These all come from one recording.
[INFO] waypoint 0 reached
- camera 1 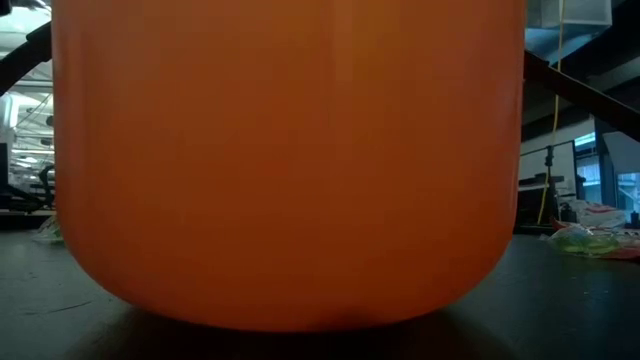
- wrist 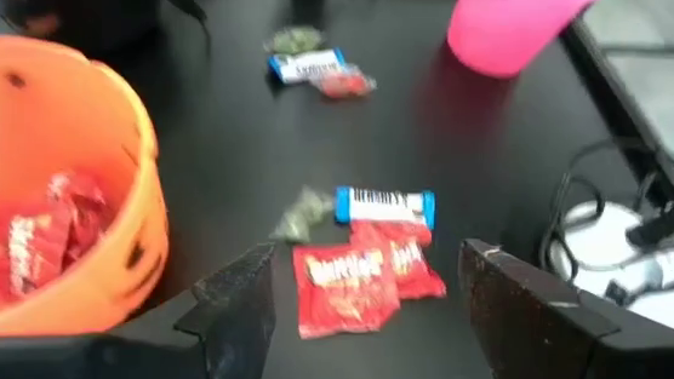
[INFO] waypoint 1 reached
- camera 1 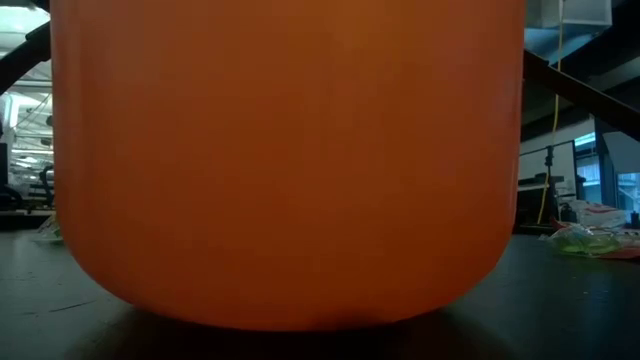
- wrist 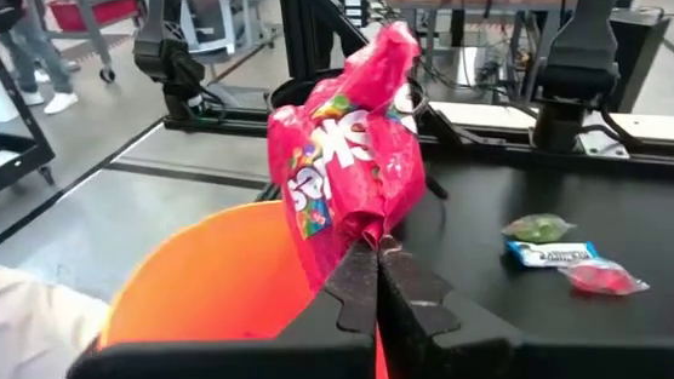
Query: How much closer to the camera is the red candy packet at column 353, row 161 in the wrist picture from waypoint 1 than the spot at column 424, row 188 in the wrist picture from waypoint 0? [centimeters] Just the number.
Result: 27.3
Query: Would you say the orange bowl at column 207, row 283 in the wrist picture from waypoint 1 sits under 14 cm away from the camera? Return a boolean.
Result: false
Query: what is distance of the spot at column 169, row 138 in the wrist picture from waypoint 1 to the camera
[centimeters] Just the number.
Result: 239.5
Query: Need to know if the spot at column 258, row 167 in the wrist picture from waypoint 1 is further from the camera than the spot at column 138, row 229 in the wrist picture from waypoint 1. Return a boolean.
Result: true
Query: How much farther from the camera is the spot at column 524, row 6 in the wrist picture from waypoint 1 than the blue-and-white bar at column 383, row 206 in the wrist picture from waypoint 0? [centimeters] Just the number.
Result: 116.9
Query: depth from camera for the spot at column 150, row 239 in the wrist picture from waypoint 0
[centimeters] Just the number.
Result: 23.4
